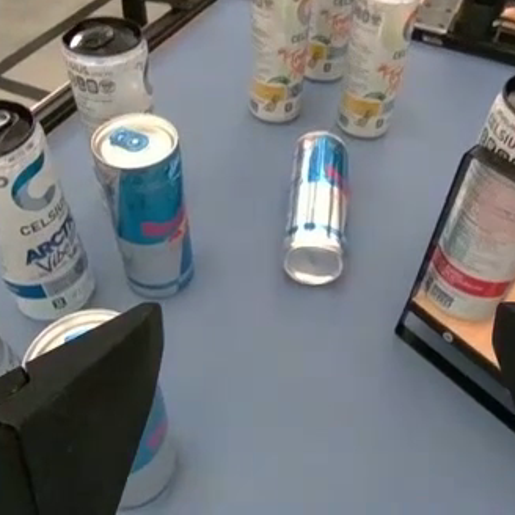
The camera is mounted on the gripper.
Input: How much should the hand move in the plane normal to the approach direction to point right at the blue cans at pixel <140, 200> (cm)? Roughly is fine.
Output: left: 10, down: 3
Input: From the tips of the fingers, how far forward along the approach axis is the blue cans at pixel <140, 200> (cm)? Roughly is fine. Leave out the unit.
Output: 20
